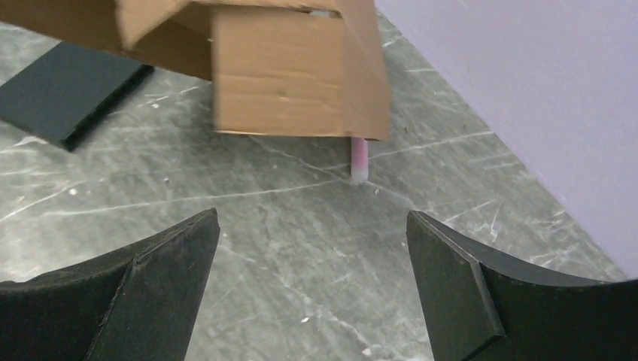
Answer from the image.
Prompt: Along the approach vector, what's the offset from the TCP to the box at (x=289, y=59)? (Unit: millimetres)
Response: The box: 57 mm.

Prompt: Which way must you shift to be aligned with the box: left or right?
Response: Left.

